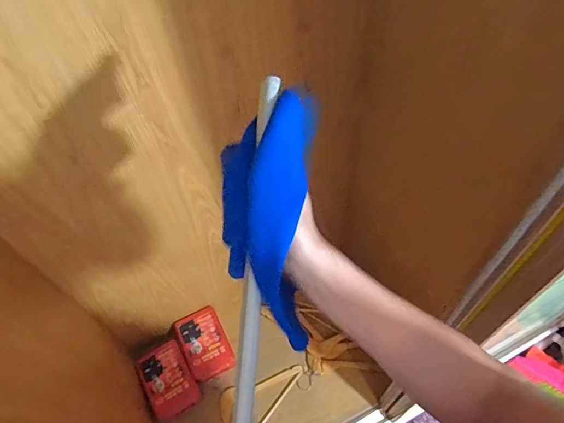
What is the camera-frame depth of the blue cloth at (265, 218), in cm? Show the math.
Edge pixels: (301, 89), (290, 345)
True size parallel to the image plane ≈ 24.4 cm
Size in pixels = √((301 − 290)² + (345 − 89)²) = 256 px
Focal length ≈ 420 px
Distance = focal length × true size / size in pixels = 420 × 24.4 / 256 = 40.0 cm
